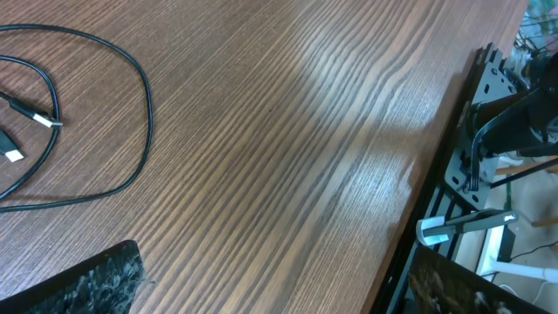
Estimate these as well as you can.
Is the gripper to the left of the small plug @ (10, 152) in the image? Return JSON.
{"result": false}
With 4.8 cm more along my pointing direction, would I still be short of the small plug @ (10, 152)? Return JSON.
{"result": true}
